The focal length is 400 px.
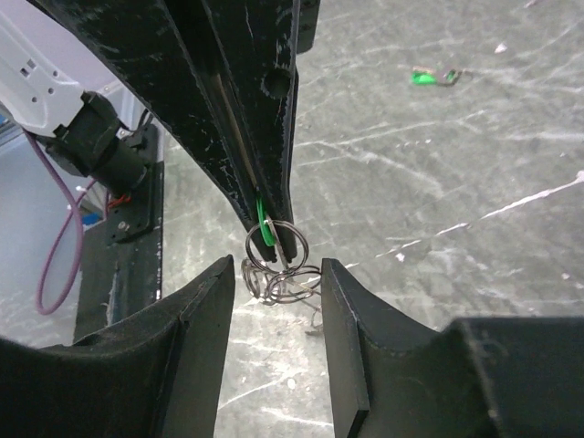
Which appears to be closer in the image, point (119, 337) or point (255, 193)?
point (119, 337)

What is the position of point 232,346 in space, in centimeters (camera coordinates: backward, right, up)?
(-37.2, -5.6, -11.9)

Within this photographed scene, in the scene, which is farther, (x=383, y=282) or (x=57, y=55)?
(x=57, y=55)

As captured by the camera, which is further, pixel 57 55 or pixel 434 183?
pixel 57 55

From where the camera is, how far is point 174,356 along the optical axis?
7.3 cm

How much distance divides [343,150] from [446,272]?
177mm

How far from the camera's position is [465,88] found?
16.11 inches

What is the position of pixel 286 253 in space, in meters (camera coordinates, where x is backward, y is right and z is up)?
(-0.153, -0.002, -0.013)

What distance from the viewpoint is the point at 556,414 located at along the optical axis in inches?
1.15

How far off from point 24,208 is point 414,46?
645 millimetres

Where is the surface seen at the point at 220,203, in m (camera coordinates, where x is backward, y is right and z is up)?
(-0.472, -0.085, 0.019)

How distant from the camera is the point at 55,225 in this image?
58.5cm

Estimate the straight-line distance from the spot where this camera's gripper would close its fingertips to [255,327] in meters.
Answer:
0.238

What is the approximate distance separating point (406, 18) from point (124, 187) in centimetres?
42.8

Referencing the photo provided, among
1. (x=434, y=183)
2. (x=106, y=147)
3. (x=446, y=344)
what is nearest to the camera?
(x=446, y=344)

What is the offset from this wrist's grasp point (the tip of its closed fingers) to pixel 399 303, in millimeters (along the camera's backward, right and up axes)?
(-179, 94, -52)

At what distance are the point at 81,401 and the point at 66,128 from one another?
449 millimetres

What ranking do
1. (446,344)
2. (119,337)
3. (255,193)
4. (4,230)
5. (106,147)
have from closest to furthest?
(446,344)
(119,337)
(255,193)
(106,147)
(4,230)

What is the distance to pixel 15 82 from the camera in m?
0.366

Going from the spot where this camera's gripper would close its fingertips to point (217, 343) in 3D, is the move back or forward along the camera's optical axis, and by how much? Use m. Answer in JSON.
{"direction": "back", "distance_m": 0.035}

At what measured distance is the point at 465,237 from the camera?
0.333m

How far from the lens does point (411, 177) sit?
383 mm

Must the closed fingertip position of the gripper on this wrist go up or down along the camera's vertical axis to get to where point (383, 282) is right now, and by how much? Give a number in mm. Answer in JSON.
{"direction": "down", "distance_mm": 37}

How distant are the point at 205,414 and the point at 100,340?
0.038m

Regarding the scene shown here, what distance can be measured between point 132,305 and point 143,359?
1.395 ft

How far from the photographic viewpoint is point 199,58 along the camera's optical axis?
98 mm

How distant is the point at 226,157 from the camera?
120 mm
